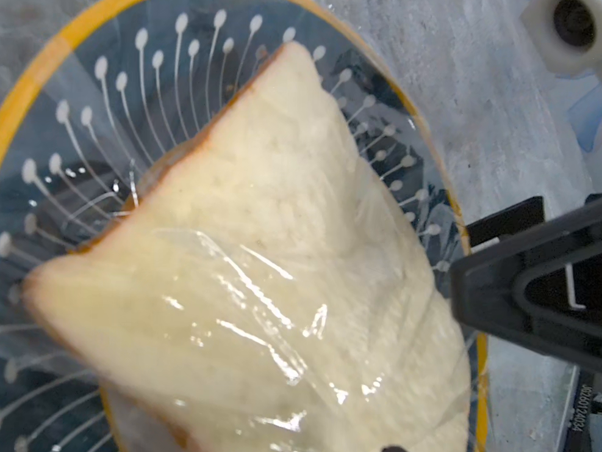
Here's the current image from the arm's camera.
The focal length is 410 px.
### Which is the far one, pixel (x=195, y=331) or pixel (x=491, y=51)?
Pixel (x=491, y=51)

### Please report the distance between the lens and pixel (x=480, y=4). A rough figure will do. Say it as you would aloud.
Thirty-nine centimetres

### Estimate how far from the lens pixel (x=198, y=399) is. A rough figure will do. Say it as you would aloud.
Nine centimetres

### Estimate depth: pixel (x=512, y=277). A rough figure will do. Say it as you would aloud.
Twelve centimetres

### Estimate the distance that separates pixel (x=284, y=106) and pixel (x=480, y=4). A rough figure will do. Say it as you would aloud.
Thirty-four centimetres

